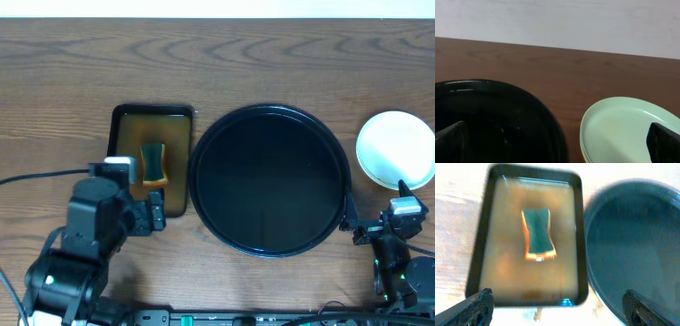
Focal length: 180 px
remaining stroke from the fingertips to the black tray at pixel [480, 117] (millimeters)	189
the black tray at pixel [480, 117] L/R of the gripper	left
